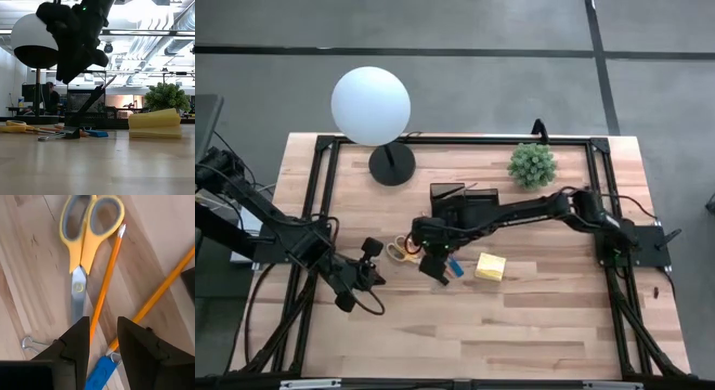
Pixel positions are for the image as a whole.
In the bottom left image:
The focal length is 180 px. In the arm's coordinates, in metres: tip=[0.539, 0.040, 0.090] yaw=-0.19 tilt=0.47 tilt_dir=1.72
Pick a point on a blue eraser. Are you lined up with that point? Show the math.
Blue eraser: pixel (101, 371)
Going straight down, the gripper lands at: (111, 316)
Offset right in the picture ≈ -0.010 m
Offset up in the picture ≈ -0.057 m
Picture right, in the arm's axes = (cos(yaw), sin(yaw)) = (cos(-0.19), sin(-0.19)) = (0.982, -0.189)
Picture up, in the arm's axes = (-sin(yaw), cos(yaw)) = (0.189, 0.982)
Move = offset right × picture right + offset up × picture up = -0.010 × (0.982, -0.189) + (-0.057) × (0.189, 0.982) = (-0.021, -0.054) m
Goal = tip + move = (0.539, 0.040) + (-0.021, -0.054) = (0.518, -0.014) m
Length of the move = √((-0.021)² + (-0.054)²) = 0.058 m
Lined up (within 0.02 m)? 0.058 ≥ 0.02, so no
